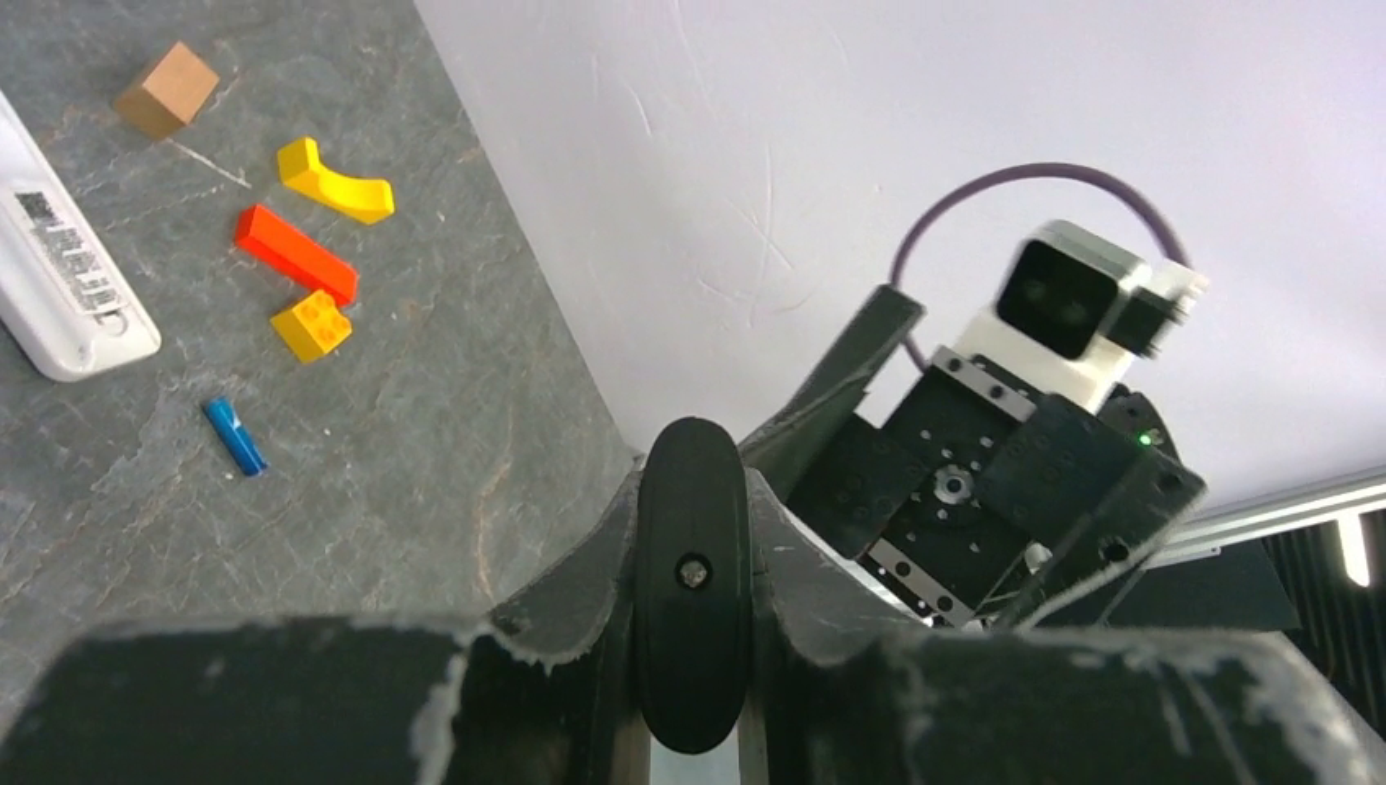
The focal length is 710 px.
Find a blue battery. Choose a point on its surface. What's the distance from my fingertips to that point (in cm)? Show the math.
Where the fingertips would meet: at (695, 483), depth ≈ 14.9 cm
Blue battery: at (236, 437), depth ≈ 35.5 cm
Forward = object depth - fingertip depth = 35.5 - 14.9 = 20.6 cm
Right of the fingertips ≈ -23.5 cm
Down from the fingertips ≈ 0.3 cm
Distance = √(forward² + right² + down²) = √(20.6² + (-23.5)² + 0.3²) = 31.3 cm
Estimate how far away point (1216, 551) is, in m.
0.90
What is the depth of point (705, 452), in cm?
8.8
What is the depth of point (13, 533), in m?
0.27
